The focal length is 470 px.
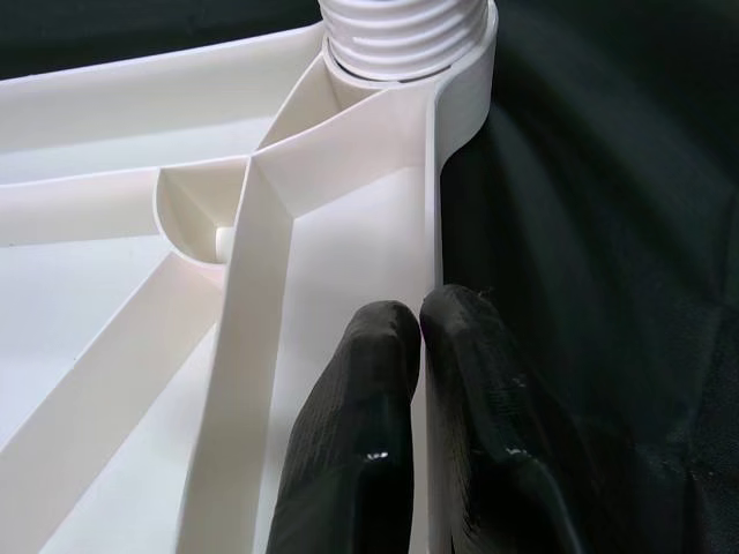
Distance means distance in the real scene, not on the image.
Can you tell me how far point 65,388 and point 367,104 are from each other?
0.122m

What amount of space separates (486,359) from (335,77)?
0.114 m

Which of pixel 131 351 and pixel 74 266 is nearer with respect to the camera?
pixel 131 351

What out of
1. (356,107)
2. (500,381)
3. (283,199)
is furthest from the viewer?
(283,199)

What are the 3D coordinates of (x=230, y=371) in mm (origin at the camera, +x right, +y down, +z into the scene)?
(-40, 27, 131)

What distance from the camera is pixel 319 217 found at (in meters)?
0.179

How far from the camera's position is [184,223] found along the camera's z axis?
175 millimetres

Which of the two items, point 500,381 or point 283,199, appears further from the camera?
point 283,199

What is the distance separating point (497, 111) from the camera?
0.551 feet

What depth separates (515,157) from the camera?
0.520ft

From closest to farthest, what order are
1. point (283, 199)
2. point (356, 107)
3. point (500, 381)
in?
point (500, 381) → point (356, 107) → point (283, 199)

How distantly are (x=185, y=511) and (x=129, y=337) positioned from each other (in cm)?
7.1

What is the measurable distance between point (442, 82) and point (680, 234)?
0.267 ft

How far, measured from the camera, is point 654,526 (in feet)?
0.353

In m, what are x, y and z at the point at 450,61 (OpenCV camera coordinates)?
(0.022, -0.061, 0.134)

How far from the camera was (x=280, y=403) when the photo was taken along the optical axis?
0.476 ft

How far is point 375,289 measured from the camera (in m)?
0.156

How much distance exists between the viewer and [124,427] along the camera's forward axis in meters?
0.157

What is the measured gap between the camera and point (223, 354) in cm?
13.0

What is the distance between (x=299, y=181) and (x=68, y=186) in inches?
3.72

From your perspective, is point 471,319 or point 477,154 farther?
point 477,154

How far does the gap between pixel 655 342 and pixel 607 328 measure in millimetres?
12

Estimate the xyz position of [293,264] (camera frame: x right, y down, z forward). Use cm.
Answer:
(-2.9, -0.4, 17.2)
